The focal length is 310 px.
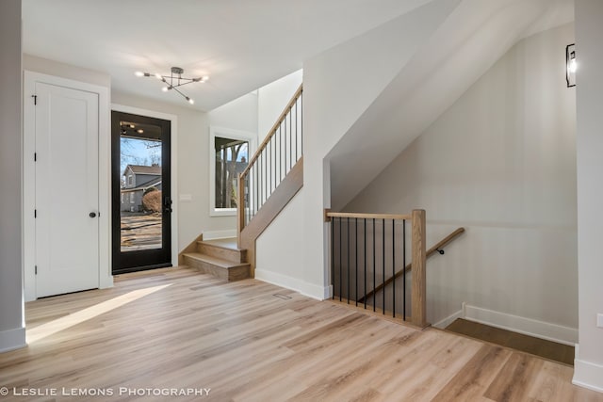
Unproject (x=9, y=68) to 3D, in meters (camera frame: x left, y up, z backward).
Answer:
(2.13, 0.97, -2.25)

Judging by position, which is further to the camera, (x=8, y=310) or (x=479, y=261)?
(x=479, y=261)

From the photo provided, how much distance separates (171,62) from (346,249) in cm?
353

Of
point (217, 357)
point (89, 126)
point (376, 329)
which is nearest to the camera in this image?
point (217, 357)

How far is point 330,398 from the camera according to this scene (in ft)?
5.59

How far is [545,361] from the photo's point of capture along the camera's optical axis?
2094mm

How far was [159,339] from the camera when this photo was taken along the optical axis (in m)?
2.44

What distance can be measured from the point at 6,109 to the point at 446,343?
12.1 feet

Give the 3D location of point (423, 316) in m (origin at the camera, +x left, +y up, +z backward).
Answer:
(-1.05, -1.00, -2.66)

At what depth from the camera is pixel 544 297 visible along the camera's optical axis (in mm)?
3230

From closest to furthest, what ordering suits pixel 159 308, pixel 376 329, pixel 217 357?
pixel 217 357
pixel 376 329
pixel 159 308

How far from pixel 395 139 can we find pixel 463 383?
2755mm

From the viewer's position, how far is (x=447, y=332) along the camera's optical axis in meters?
2.58

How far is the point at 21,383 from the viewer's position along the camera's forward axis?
185 cm

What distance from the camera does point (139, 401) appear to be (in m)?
1.67

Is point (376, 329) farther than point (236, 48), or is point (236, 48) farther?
point (236, 48)

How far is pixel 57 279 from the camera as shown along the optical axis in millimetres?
3537

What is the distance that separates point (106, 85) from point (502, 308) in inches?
213

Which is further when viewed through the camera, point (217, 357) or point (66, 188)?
point (66, 188)

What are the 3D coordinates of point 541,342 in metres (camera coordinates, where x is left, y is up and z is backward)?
(-2.47, -1.45, -3.18)

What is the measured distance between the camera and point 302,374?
1946 mm

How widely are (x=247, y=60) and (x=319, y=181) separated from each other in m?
1.57

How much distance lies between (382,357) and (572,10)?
139 inches
